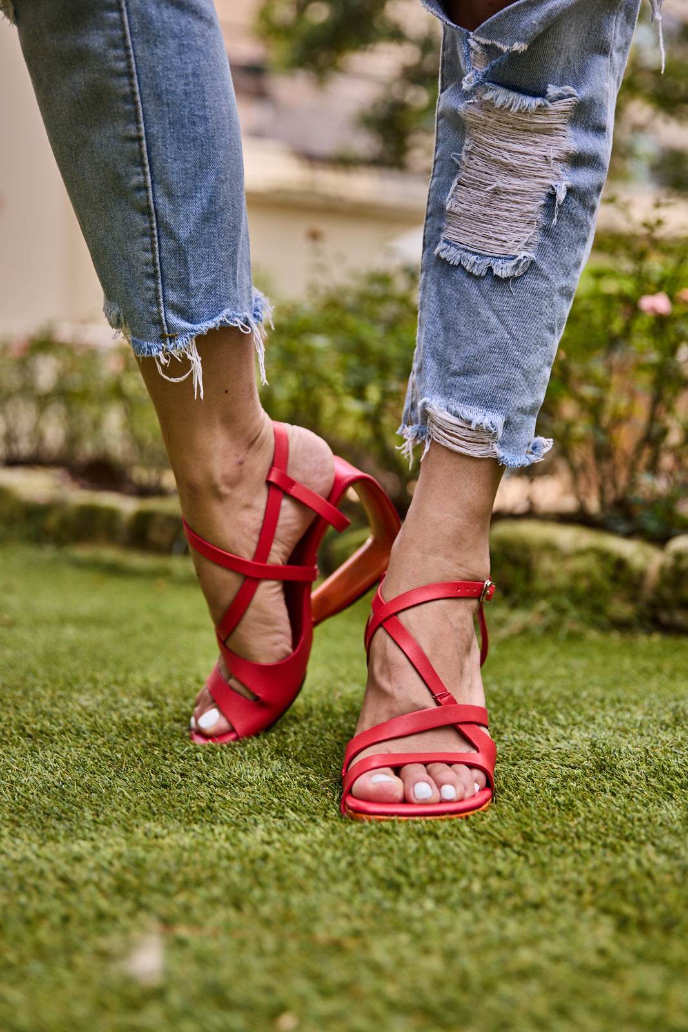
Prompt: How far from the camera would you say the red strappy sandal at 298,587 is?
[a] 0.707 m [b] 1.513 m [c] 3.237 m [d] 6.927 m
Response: [a] 0.707 m

